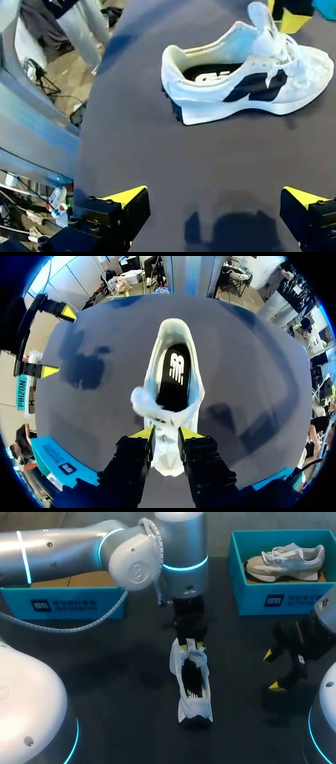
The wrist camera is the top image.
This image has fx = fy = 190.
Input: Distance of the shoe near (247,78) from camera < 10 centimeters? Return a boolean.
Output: False
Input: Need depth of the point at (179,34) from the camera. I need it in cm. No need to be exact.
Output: 42 centimeters
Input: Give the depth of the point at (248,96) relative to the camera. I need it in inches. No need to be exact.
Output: 9 inches
